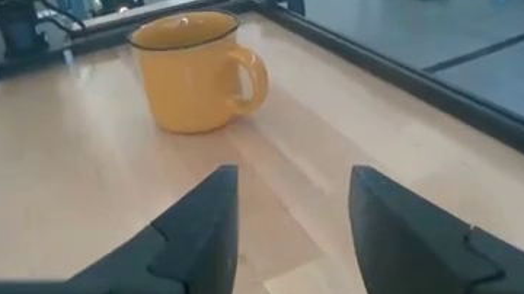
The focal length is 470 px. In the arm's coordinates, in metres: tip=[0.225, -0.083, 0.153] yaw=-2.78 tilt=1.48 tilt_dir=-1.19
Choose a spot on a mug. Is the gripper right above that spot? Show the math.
Mug: pixel (192, 56)
Spot straight below the gripper: below the image
Gap right in the image ≈ -0.069 m
Gap up in the image ≈ 0.316 m
Image right, in the arm's axes = (cos(yaw), sin(yaw)) = (cos(-2.78), sin(-2.78)) = (-0.935, -0.354)
Image up, in the arm's axes = (-sin(yaw), cos(yaw)) = (0.354, -0.935)
Move = gap right × image right + gap up × image up = -0.069 × (-0.935, -0.354) + 0.316 × (0.354, -0.935) = (0.176, -0.271) m
Goal = tip + move = (0.225, -0.083) + (0.176, -0.271) = (0.401, -0.354) m
Distance to move = √(0.176² + (-0.271)²) = 0.323 m
Lined up (within 0.02 m)? 0.323 ≥ 0.02, so no
